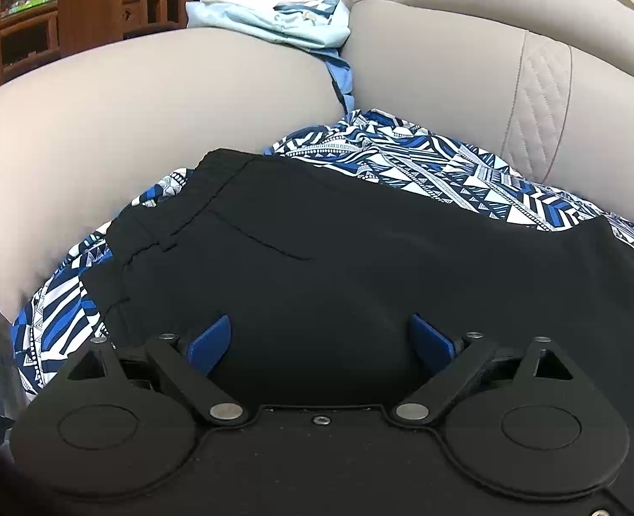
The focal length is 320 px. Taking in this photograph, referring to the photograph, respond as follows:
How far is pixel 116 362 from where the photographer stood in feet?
0.243

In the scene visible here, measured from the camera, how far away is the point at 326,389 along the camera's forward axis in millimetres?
119

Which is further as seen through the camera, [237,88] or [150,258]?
[237,88]

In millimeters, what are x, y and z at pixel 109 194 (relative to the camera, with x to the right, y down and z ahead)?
(-168, -49, 214)

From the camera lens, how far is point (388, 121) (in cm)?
42.1

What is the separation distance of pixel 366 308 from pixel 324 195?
0.087 m

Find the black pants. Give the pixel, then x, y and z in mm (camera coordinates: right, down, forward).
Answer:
(343, 251), at (14, -3, 164)

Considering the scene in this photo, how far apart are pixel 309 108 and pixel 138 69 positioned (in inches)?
8.81

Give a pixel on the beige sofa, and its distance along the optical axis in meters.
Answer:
[161,102], 0.255 meters

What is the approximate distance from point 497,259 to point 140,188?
270 millimetres

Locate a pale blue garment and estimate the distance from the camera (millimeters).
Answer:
(281, 21), 374 millimeters

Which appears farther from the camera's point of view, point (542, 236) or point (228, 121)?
point (228, 121)

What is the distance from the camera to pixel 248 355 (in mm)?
128

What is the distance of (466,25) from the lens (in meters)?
0.329

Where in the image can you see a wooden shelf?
(88,13)

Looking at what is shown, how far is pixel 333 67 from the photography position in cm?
42.7

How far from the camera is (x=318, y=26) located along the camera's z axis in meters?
0.407

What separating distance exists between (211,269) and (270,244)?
1.38 inches

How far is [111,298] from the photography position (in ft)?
0.480

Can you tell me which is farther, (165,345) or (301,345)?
(301,345)

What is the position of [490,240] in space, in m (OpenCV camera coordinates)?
(0.105, -0.010, 0.171)

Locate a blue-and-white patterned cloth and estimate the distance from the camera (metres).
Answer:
(450, 166), 0.311 metres
